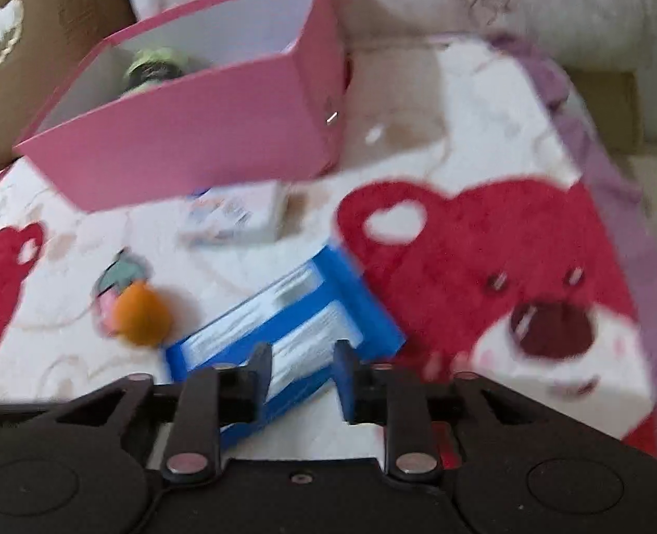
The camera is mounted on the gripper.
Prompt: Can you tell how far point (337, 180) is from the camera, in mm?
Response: 285

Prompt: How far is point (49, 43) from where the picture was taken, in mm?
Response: 353

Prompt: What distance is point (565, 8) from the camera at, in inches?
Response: 10.9

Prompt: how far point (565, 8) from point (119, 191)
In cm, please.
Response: 48.4

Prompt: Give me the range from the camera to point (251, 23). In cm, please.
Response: 35.8

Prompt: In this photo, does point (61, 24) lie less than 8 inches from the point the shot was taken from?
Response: No.

